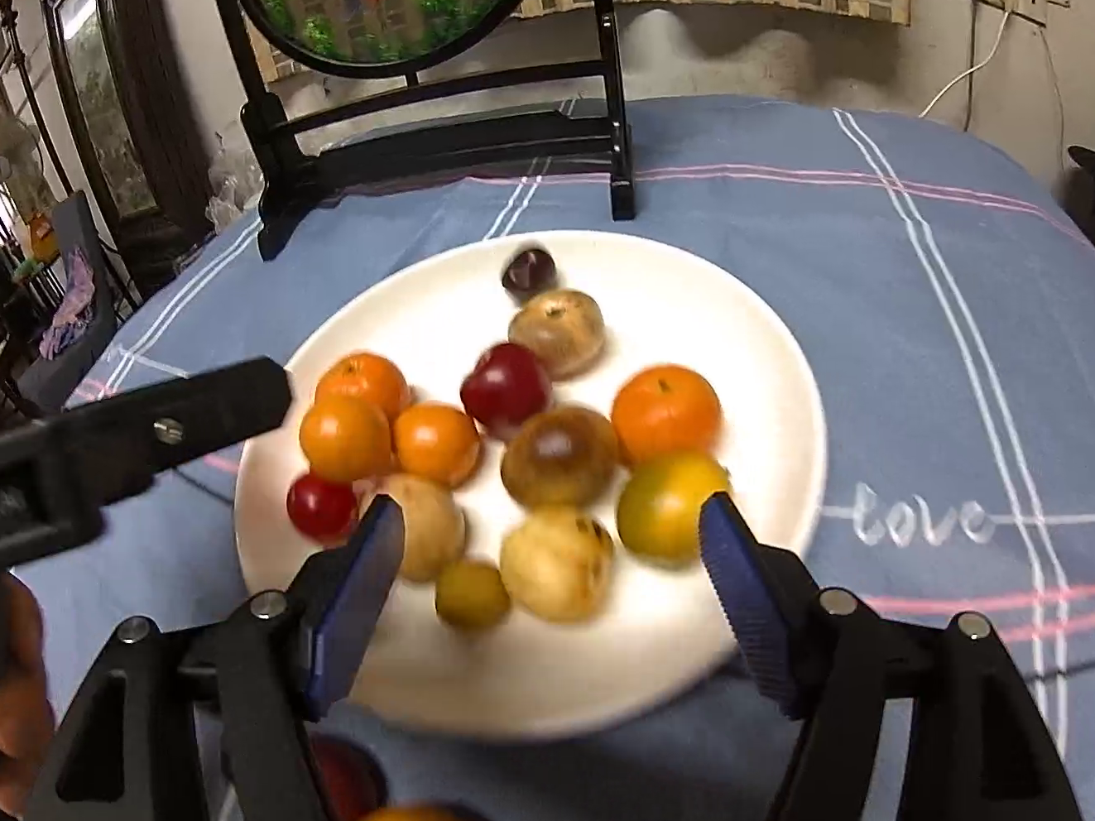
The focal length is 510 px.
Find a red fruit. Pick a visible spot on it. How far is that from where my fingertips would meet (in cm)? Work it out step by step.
Where the fingertips would meet: pixel (559, 511), depth ~ 12.9 cm
Red fruit: pixel (508, 385), depth ~ 20.4 cm
Forward = object depth - fingertip depth = 20.4 - 12.9 = 7.5 cm
Right of the fingertips ~ -2.0 cm
Down from the fingertips ~ -3.1 cm
Straight-line distance = sqrt(forward**2 + right**2 + down**2) = sqrt(7.5**2 + (-2.0)**2 + (-3.1)**2) = 8.4 cm
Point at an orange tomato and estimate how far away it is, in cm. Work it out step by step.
Location: (434, 437)
Edges: (393, 426), (478, 457)
Span in pixels = sqrt((478 - 393)**2 + (457 - 426)**2) = 90 px
Physical span ~ 3.7 cm
Distance = focal length * physical span / span in pixels = 510 * 3.7 / 90 = 21.0 cm
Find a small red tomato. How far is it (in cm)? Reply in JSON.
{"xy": [324, 511], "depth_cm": 18.5}
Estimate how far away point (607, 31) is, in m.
0.316
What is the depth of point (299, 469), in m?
0.222
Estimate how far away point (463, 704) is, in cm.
13.2
